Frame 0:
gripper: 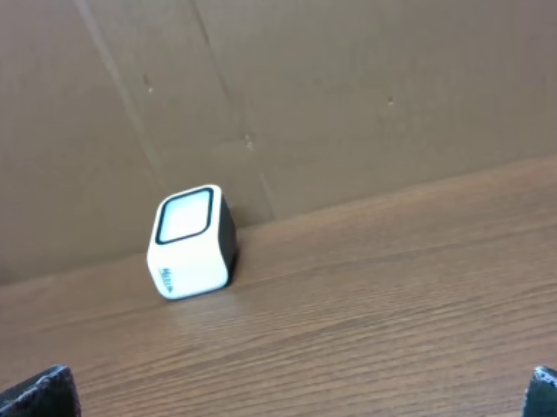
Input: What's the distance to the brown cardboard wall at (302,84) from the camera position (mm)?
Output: 579
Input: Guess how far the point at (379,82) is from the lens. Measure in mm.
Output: 560
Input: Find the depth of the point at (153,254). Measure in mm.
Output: 538
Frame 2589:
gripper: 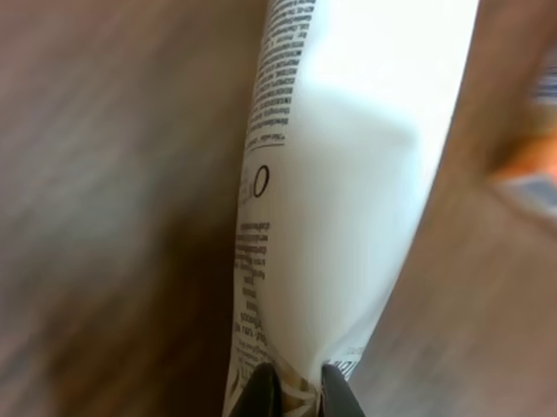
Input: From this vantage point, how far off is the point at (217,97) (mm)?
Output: 130
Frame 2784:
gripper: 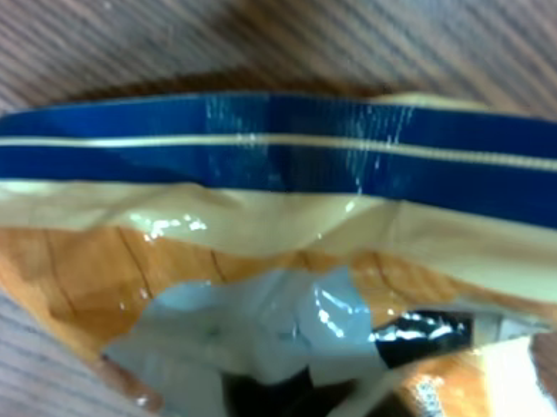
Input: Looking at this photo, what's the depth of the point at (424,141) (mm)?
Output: 109
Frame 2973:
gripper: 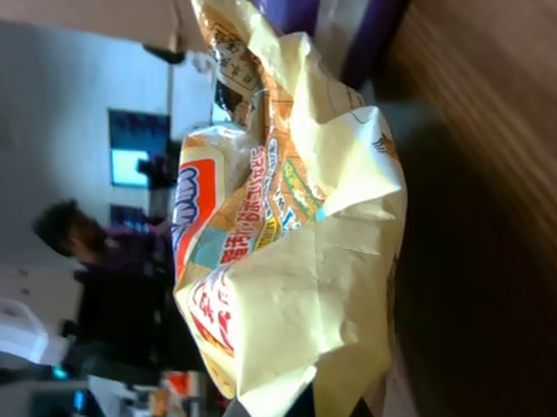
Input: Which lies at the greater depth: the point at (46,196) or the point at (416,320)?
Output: point at (46,196)
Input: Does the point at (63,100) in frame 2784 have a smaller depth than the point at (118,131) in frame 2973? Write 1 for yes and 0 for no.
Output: 1
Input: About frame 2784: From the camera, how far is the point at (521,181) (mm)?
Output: 108
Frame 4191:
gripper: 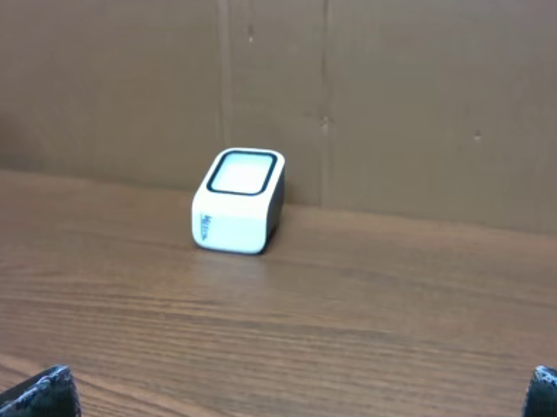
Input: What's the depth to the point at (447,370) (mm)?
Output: 354
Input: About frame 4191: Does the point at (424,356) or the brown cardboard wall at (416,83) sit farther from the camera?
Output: brown cardboard wall at (416,83)
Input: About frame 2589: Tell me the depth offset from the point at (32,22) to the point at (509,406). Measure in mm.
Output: 26
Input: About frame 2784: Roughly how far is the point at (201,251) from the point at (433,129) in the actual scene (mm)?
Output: 62
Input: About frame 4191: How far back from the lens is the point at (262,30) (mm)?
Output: 597
